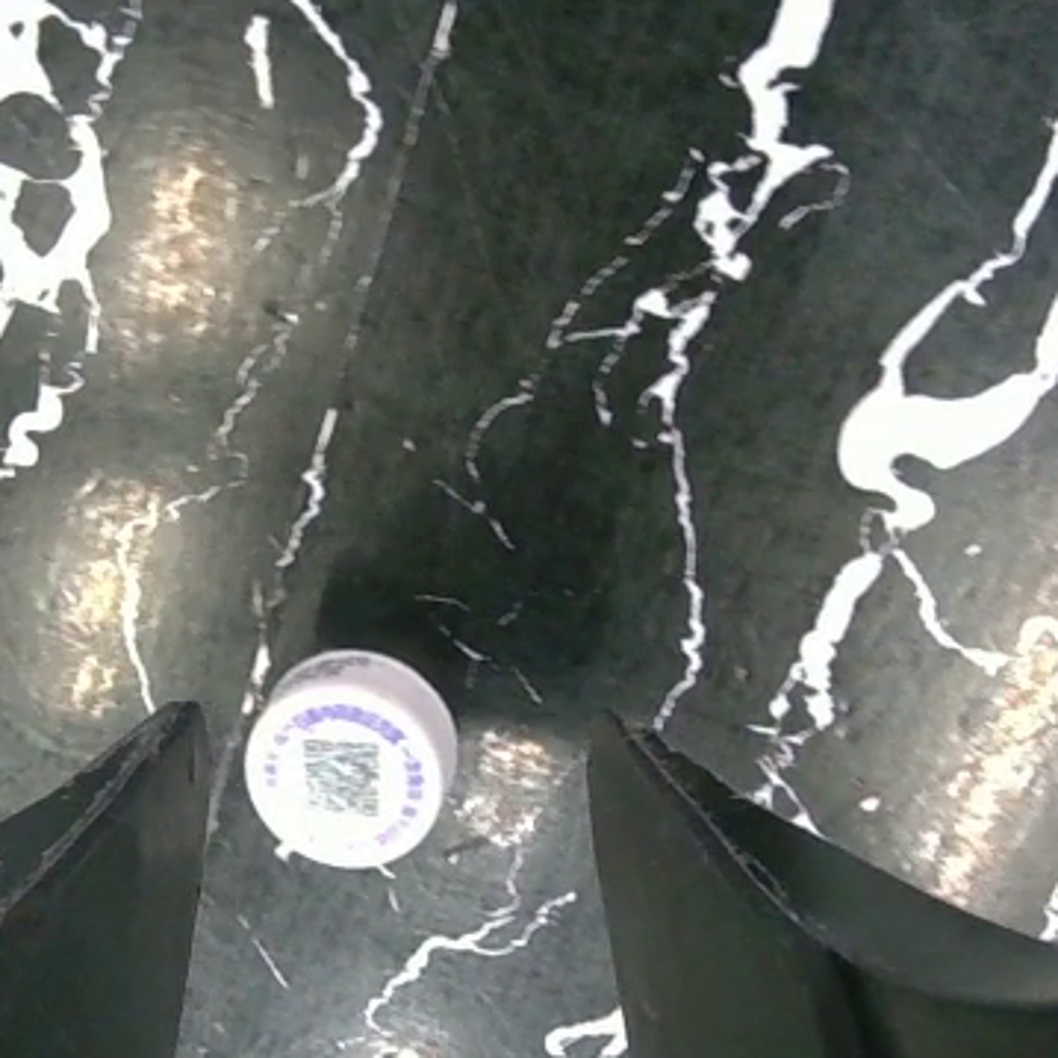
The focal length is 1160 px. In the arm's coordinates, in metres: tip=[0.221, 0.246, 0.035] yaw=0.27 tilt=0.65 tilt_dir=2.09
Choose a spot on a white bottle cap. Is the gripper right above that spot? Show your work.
White bottle cap: at (349, 767)
Spot straight below the gripper: (410, 700)
Offset right in the picture ≈ -0.008 m
Offset up in the picture ≈ -0.010 m
Picture right, in the arm's axes = (cos(yaw), sin(yaw)) = (cos(0.27), sin(0.27)) = (0.964, 0.267)
Picture up, in the arm's axes = (-sin(yaw), cos(yaw)) = (-0.267, 0.964)
Move = offset right * picture right + offset up * picture up = -0.008 * (0.964, 0.267) + (-0.010) * (-0.267, 0.964) = (-0.005, -0.012) m
New position = tip + move = (0.221, 0.246) + (-0.005, -0.012) = (0.216, 0.234) m
Distance to move = sqrt((-0.005)^2 + (-0.012)^2) = 0.013 m
Lined up (within 0.02 m)? 0.013 < 0.02, so yes
